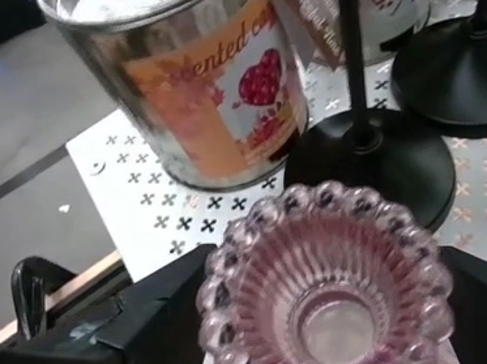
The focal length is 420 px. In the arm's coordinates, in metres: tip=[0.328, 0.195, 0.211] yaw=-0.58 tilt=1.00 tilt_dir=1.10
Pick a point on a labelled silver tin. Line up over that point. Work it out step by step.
Labelled silver tin: pixel (195, 67)
Where the gripper would land: (327, 272)
Offset right in the image ≈ -0.036 m
Offset up in the image ≈ 0.060 m
Image right, in the arm's axes = (cos(yaw), sin(yaw)) = (cos(-0.58), sin(-0.58)) = (0.836, -0.548)
Image up, in the arm's axes = (-sin(yaw), cos(yaw)) = (0.548, 0.836)
Move = offset right × image right + offset up × image up = -0.036 × (0.836, -0.548) + 0.060 × (0.548, 0.836) = (0.003, 0.070) m
Goal = tip + move = (0.328, 0.195) + (0.003, 0.070) = (0.331, 0.265) m
Length of the move = √(0.003² + 0.070²) = 0.070 m
Lined up already (within 0.02 m)? 0.070 ≥ 0.02, so no
